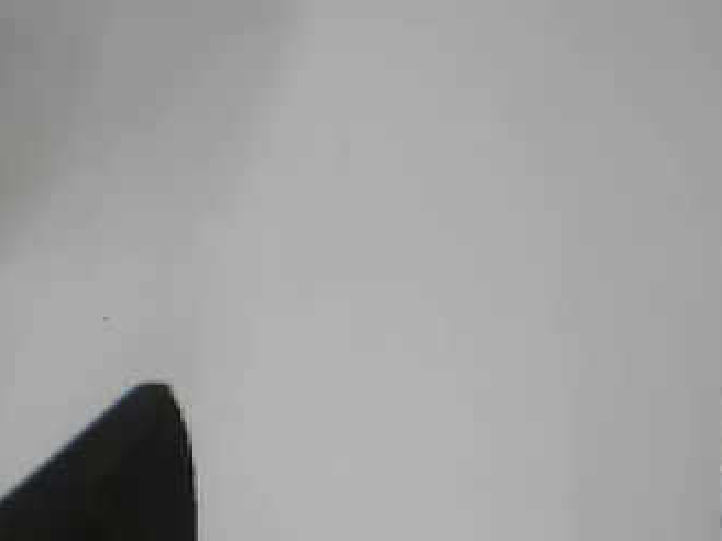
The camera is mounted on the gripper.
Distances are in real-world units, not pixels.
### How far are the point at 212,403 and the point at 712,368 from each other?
My estimate is 16.7 centimetres.

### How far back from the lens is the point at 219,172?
Roughly 41.5 centimetres.

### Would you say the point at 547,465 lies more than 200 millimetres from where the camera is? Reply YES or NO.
YES.

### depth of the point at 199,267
The point at 199,267 sits about 39.1 centimetres away.

